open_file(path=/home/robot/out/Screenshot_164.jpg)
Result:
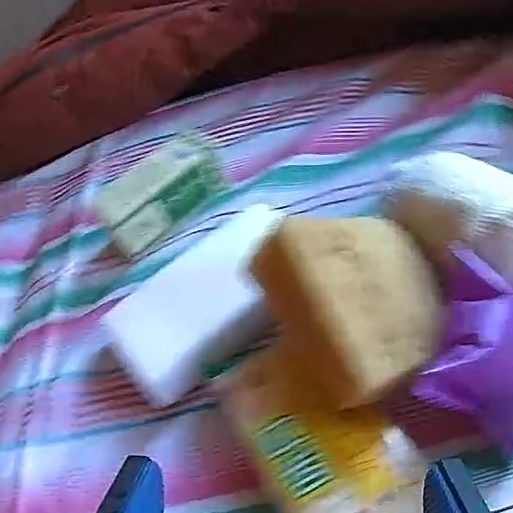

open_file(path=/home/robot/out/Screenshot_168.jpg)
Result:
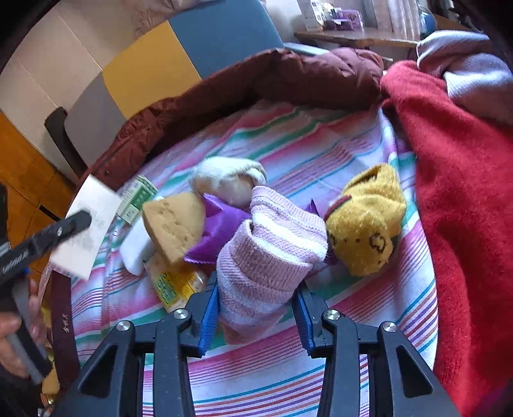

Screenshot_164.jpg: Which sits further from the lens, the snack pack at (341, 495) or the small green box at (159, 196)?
small green box

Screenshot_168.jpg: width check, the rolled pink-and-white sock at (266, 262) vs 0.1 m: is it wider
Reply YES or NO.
NO

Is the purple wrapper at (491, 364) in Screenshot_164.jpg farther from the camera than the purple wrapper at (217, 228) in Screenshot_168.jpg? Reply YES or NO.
YES

